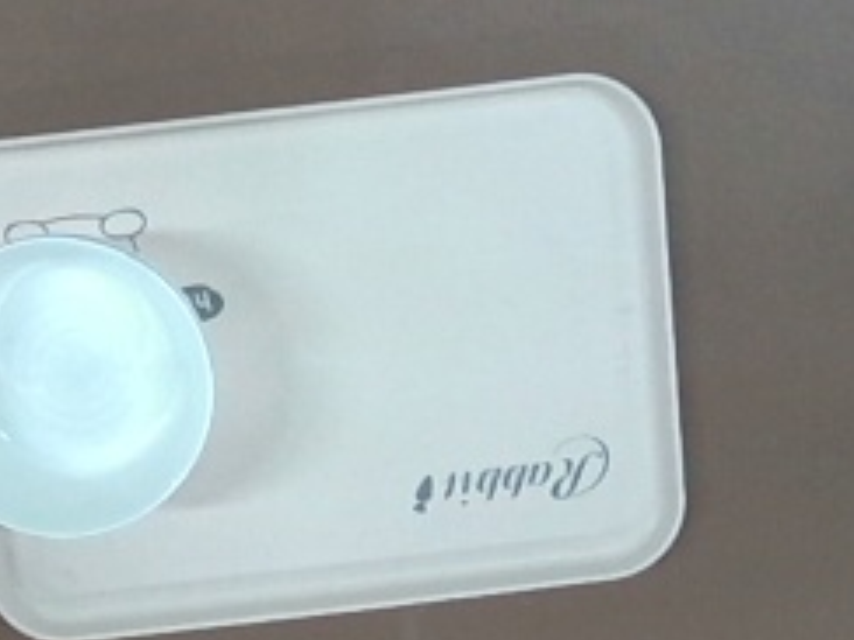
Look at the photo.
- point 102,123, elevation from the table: 0 millimeters
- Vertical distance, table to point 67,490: 27 millimeters
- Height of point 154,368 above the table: 21 millimeters
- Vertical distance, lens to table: 571 millimeters
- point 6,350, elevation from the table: 17 millimeters
